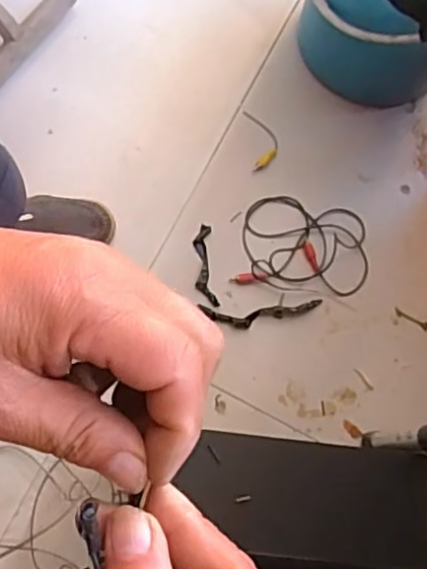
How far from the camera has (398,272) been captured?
82.6cm

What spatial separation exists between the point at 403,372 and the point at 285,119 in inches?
14.29

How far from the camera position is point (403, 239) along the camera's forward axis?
2.760 feet

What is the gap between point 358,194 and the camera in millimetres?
850

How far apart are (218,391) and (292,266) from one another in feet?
0.60

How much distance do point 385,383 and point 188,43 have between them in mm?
528

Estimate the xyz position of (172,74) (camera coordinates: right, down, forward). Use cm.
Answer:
(-6.1, -29.6, 87.1)

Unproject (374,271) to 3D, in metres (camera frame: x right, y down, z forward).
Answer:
(0.196, -0.018, 0.820)

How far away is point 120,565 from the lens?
19.9 centimetres

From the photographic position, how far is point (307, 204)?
0.83m

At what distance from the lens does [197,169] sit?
2.704 ft

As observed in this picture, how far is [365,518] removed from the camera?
0.76 m

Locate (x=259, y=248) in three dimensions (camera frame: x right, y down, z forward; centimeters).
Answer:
(5.5, -4.6, 80.9)

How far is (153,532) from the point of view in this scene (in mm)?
205

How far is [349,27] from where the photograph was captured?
2.481 ft

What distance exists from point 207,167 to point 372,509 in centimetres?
46.4

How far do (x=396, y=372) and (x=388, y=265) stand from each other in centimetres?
13.4

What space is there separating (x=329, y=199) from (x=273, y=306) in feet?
0.54
